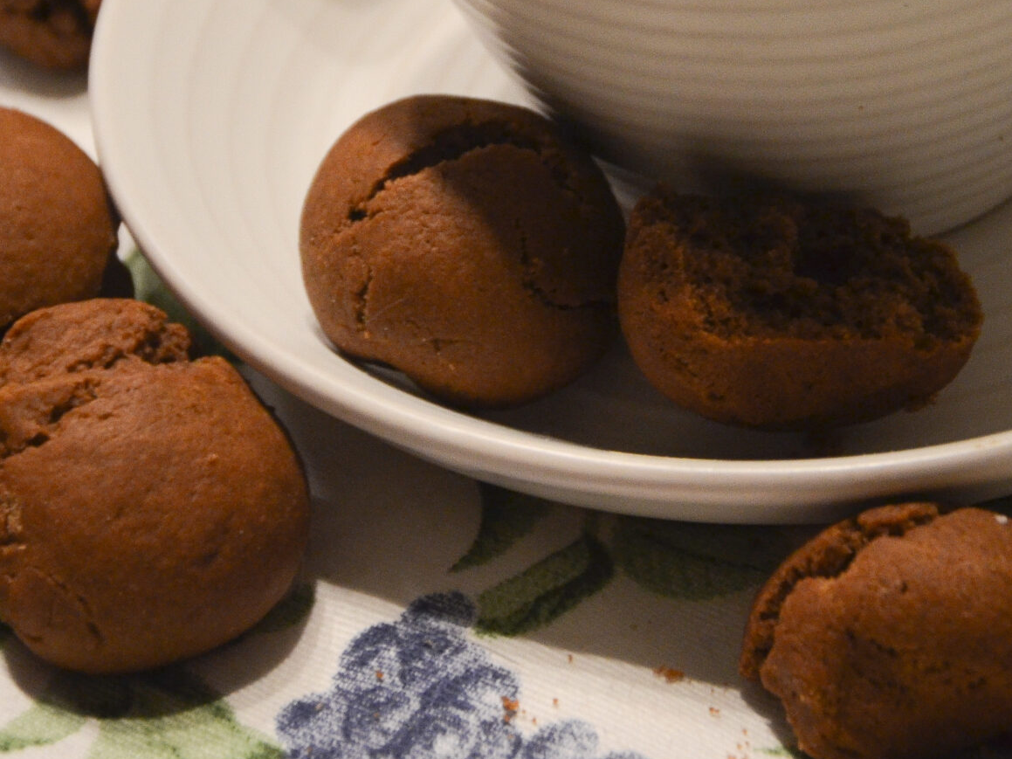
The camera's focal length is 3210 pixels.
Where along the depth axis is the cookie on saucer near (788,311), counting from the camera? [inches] 12.7 inches
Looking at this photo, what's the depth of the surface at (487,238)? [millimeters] 330 millimeters
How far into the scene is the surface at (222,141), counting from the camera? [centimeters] 37.2 centimeters
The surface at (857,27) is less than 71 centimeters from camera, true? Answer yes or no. yes
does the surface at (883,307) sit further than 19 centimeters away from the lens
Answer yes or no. yes
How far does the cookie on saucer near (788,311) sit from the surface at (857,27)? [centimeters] 3.0 centimeters
